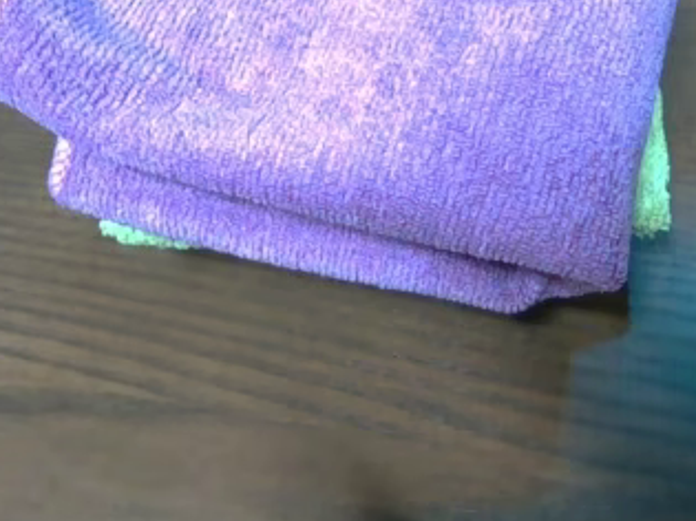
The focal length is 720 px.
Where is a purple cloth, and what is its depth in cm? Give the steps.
Pixel: (348, 109)
Endpoints: (38, 123), (648, 123)
Span in pixels = 648 - 38 = 610 px
Real span: about 13.6 cm
Depth = focal length * real span / span in pixels = 720 * 13.6 / 610 = 16.1 cm
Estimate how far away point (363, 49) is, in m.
0.152
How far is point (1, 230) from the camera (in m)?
0.241
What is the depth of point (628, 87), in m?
0.156
